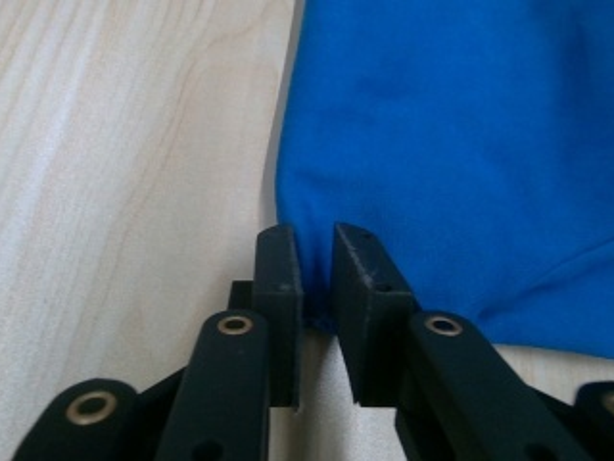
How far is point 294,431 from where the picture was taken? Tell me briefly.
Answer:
Roughly 4.0 in.
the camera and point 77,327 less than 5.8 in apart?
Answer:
Yes.
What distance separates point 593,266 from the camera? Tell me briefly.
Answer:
Roughly 4.5 in from the viewpoint.
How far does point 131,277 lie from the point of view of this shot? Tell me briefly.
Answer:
Approximately 4.2 in.
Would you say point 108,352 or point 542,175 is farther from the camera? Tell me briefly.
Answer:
Point 542,175, by depth.
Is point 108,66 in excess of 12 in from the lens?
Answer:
No.
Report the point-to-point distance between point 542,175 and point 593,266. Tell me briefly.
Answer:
Roughly 1.1 in in a straight line.
